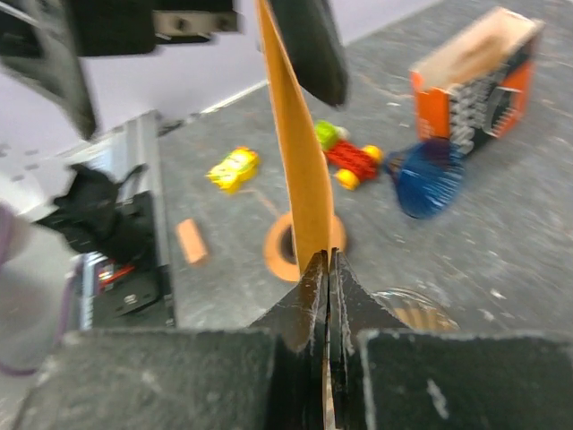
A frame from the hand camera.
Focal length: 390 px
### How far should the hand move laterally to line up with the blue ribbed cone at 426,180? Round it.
Maybe 11 centimeters right.

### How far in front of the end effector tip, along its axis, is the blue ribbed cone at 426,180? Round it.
Something like 24 centimeters.

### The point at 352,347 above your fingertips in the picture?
No.

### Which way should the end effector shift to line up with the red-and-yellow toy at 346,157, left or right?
Confirmed: right.

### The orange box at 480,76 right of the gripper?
Yes.

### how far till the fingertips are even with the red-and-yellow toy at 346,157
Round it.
Estimated 30 centimeters.

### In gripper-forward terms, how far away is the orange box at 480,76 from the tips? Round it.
27 centimeters more.

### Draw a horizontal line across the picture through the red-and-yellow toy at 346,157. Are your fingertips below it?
Yes.

